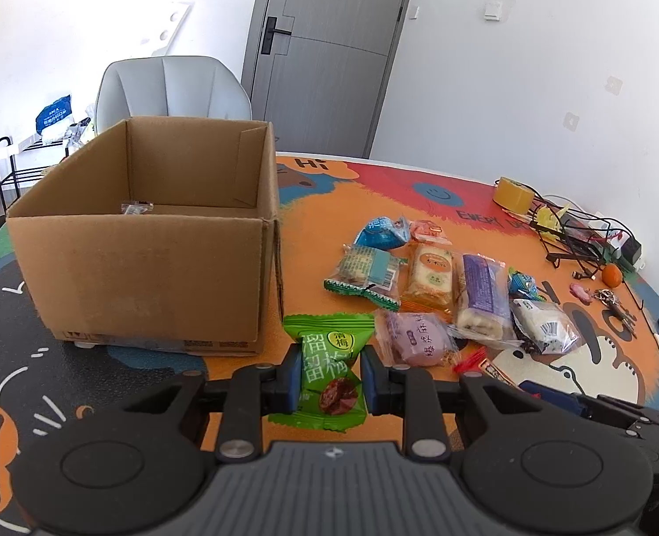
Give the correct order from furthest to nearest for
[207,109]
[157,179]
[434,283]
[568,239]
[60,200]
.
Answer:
[207,109] > [568,239] > [157,179] > [434,283] > [60,200]

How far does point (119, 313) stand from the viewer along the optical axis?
0.473 ft

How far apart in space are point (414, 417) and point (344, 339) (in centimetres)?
6.9

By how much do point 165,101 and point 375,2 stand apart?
1421 millimetres

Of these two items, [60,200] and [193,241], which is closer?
[193,241]

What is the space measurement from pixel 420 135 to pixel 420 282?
1412 millimetres

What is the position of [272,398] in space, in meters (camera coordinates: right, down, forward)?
(-0.018, 0.040, 0.095)

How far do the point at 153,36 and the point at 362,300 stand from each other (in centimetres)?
176.1

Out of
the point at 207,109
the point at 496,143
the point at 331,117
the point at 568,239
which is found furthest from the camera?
the point at 331,117

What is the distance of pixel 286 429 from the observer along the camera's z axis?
0.504ft

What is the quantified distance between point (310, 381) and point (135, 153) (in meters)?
0.276

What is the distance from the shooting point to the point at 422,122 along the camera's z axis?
1422 mm

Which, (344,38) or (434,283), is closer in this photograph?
(434,283)

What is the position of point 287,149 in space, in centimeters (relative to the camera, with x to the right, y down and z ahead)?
(-24.6, -69.8, 183.4)

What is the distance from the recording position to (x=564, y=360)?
0.780 feet

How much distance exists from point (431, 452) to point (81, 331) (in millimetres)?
190

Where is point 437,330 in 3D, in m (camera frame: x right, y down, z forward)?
(0.072, 0.042, 0.208)

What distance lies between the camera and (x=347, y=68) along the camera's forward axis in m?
1.611

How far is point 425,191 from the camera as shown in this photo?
502 mm

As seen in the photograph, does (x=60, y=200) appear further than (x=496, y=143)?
No

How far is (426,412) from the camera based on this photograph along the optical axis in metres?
0.073

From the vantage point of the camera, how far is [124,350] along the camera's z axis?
17.0 centimetres

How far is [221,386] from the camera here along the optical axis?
92mm
